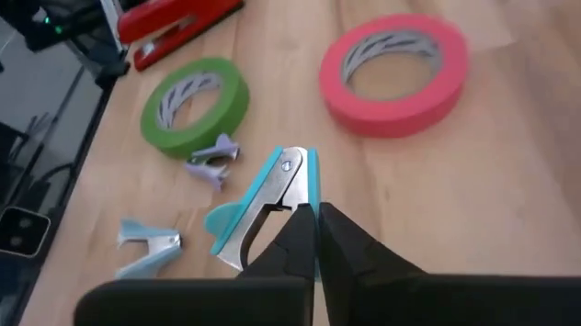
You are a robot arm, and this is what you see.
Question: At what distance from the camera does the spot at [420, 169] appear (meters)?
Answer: 0.220

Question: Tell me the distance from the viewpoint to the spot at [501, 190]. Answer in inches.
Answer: 7.7

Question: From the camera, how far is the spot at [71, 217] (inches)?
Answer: 12.7

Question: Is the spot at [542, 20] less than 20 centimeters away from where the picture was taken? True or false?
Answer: false

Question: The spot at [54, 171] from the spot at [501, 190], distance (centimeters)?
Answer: 45.6

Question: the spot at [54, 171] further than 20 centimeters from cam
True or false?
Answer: true

